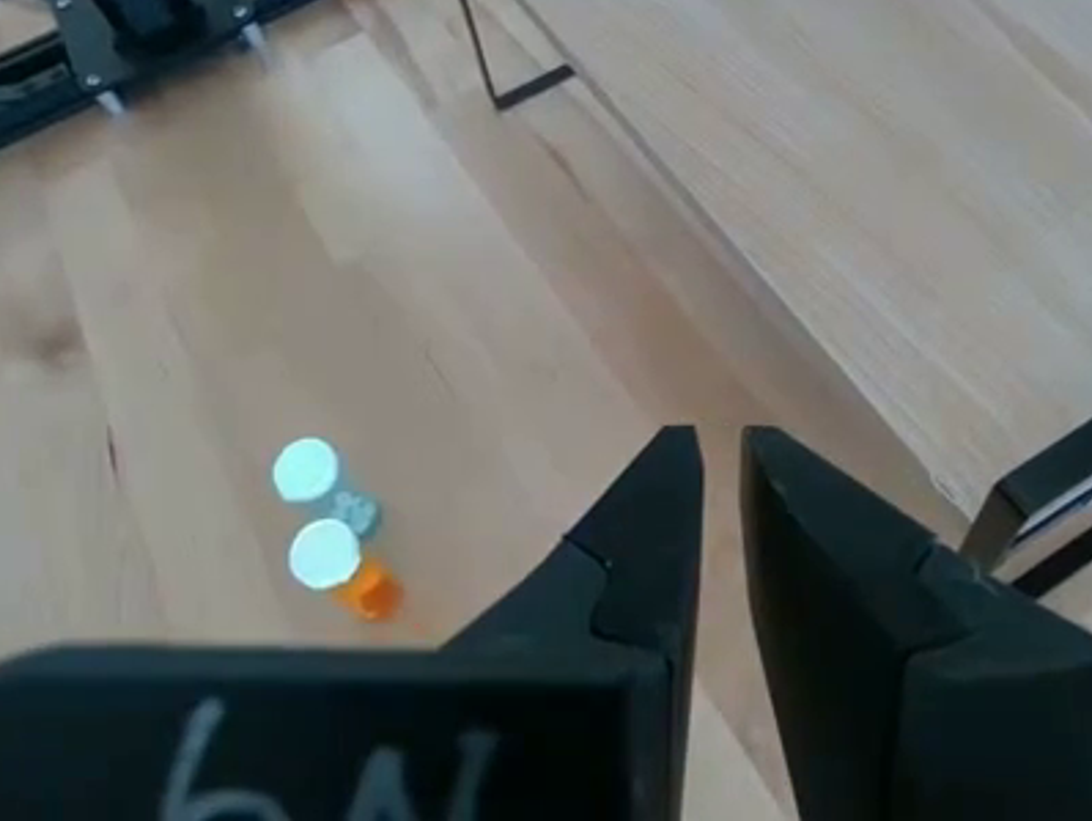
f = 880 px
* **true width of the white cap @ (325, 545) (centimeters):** 2.8
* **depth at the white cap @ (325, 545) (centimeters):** 34.9
